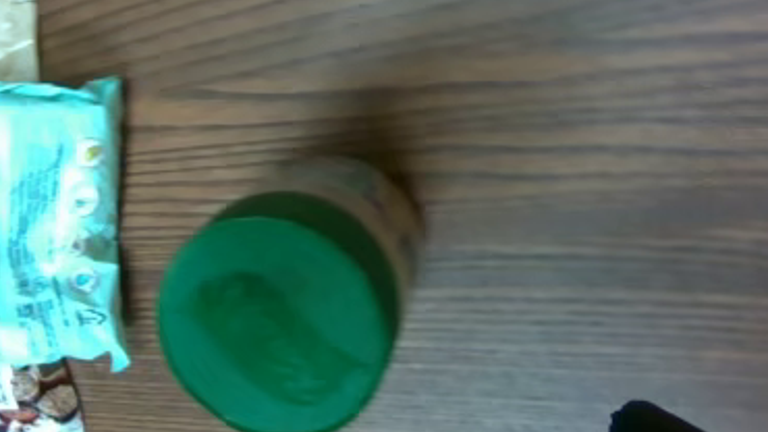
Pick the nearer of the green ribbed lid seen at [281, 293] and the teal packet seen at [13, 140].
The green ribbed lid

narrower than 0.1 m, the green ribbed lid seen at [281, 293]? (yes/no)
Yes

